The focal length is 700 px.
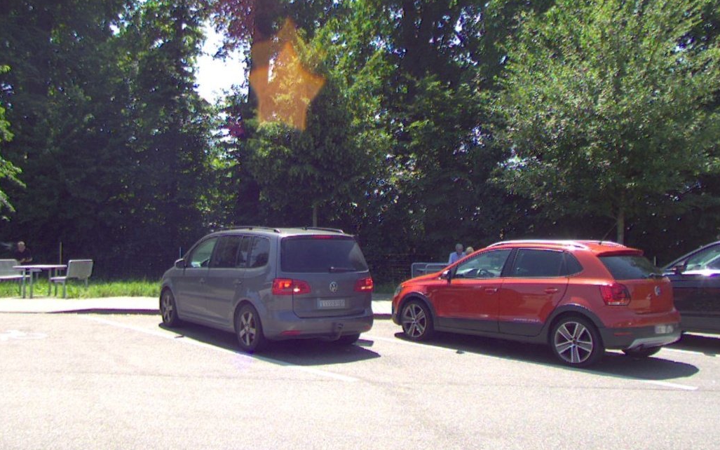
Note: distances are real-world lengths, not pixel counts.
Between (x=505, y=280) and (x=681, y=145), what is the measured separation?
11.4 m

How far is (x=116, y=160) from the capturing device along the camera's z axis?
25628 millimetres

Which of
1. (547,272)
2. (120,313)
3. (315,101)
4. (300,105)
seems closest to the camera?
(547,272)

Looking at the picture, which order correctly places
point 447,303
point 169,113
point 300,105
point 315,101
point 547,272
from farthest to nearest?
point 169,113 → point 315,101 → point 300,105 → point 447,303 → point 547,272

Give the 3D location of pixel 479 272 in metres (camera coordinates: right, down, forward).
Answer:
(1.63, 0.65, 10.32)

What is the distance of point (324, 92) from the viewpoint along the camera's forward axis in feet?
61.4

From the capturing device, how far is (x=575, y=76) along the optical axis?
19533 millimetres

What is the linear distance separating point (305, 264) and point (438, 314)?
2227 millimetres

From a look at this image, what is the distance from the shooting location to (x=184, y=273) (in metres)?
10.6

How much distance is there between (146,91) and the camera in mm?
26438

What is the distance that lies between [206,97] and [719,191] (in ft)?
57.3

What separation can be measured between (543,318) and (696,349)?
99.7 inches

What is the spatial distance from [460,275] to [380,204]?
16049mm

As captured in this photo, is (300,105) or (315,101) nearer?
(300,105)

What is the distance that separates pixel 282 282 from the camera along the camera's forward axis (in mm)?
8899

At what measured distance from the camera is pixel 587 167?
1953cm

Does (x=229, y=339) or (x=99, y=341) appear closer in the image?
(x=99, y=341)

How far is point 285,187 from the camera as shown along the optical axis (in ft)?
61.6

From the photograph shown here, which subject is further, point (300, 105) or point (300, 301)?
point (300, 105)

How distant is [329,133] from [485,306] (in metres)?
9.25

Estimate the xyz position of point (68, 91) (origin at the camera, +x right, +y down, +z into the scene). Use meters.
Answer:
(-11.20, -4.99, 25.43)

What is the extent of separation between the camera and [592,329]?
8.76 m

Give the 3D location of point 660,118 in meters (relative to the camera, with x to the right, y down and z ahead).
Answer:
(6.98, -2.44, 18.14)
